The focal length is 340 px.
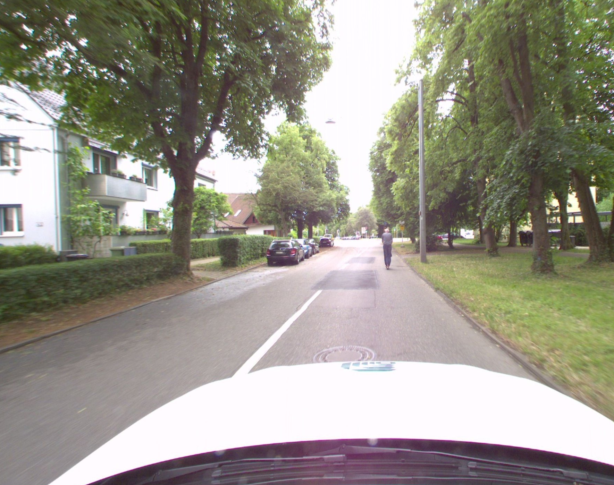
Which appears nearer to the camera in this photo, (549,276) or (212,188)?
(549,276)

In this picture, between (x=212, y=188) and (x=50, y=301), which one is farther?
(x=212, y=188)

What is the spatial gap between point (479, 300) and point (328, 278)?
6400 millimetres

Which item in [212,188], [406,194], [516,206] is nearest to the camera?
[516,206]

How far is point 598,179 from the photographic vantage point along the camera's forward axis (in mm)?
20141

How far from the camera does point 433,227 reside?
26.2 m

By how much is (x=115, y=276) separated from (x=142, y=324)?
351 centimetres

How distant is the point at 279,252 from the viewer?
62.9 feet

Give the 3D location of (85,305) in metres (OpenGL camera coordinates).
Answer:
(-4.72, -1.35, -8.37)

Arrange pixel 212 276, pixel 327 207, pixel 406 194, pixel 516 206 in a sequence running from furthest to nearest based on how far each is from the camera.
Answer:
pixel 327 207, pixel 406 194, pixel 212 276, pixel 516 206

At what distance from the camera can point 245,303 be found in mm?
8512

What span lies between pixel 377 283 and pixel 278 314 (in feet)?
15.4

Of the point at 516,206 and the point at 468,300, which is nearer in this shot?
the point at 468,300

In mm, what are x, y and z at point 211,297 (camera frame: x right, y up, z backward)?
(-2406, -1420, -9457)

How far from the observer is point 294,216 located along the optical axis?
39.9 m

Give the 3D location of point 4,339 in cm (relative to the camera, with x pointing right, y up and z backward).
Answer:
(-458, -147, -615)

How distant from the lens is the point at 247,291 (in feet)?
33.5

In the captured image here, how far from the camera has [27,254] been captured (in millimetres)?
12325

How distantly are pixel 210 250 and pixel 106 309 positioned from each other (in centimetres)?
1804

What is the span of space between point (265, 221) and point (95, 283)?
108 ft

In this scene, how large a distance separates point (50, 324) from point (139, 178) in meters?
15.1

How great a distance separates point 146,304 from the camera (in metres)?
8.99

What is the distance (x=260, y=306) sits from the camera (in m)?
7.88
